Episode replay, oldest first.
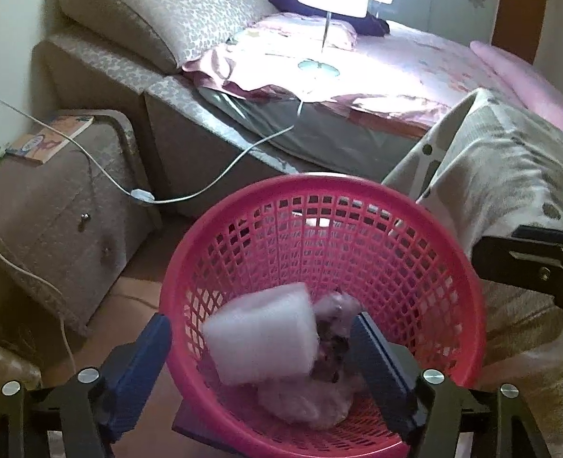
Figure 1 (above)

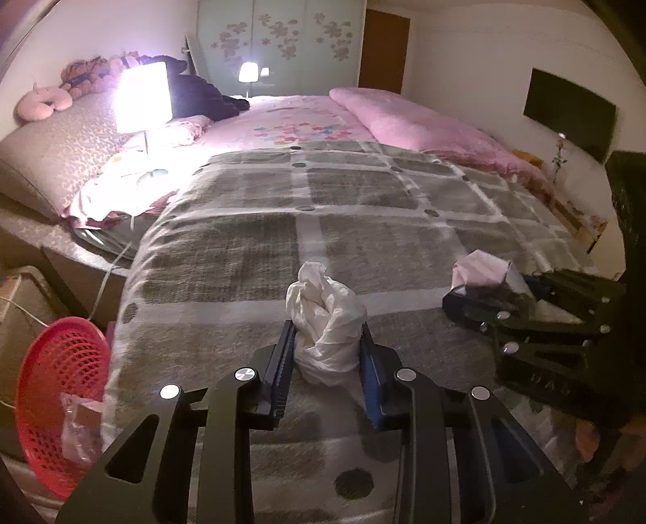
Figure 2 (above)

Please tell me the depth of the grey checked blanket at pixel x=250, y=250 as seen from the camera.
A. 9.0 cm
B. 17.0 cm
B. 17.0 cm

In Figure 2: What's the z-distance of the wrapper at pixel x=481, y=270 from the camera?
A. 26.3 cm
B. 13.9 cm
B. 13.9 cm

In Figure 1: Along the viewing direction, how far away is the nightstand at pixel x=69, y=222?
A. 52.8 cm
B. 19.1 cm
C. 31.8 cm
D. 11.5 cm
A. 52.8 cm

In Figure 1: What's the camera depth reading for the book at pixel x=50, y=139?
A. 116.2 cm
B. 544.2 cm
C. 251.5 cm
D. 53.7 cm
D. 53.7 cm

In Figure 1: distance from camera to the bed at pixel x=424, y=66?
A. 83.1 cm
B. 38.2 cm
A. 83.1 cm

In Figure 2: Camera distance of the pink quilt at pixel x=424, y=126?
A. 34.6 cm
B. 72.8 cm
B. 72.8 cm

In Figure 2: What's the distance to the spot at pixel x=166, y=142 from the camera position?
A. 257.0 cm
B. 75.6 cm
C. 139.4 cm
B. 75.6 cm

